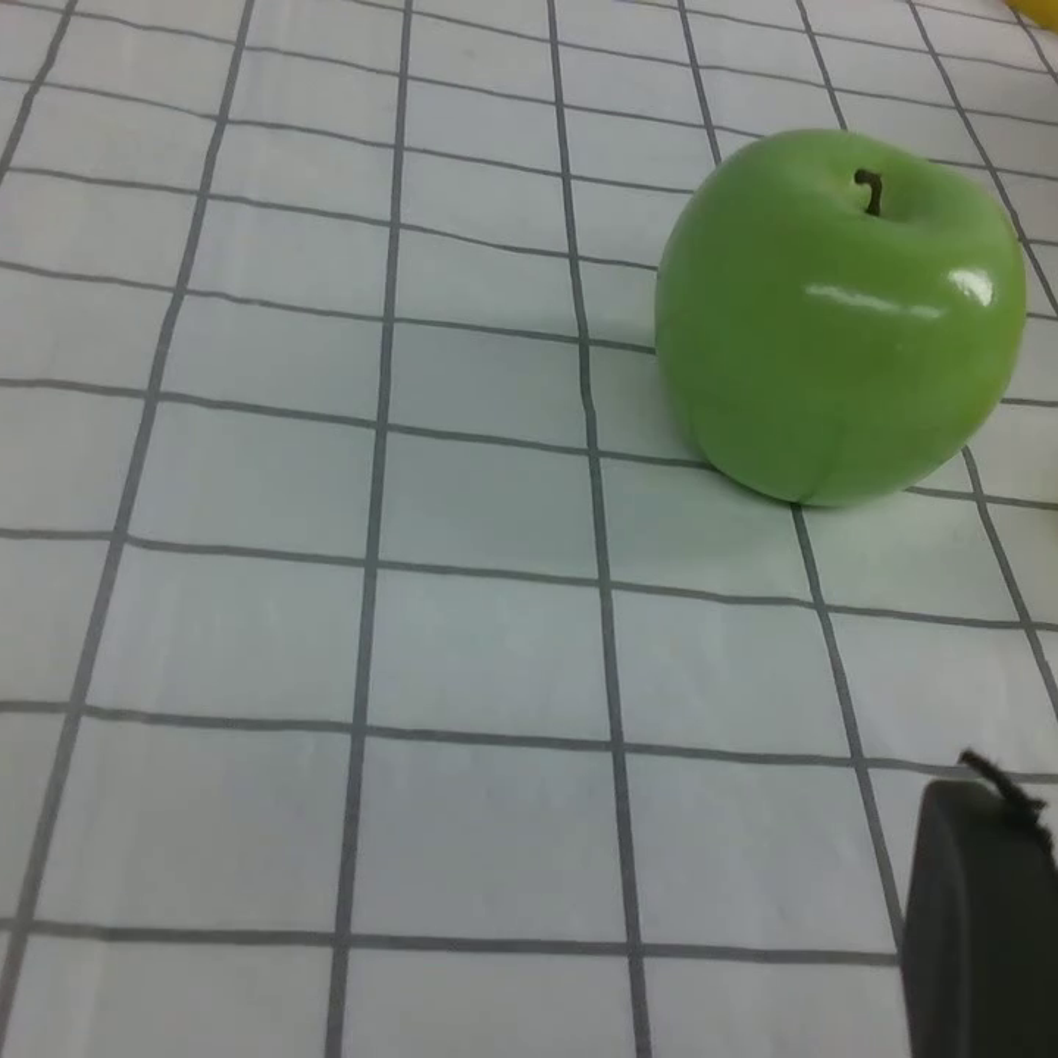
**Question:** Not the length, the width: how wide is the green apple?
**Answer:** 0.076 meters

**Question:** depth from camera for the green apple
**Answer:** 0.255 meters

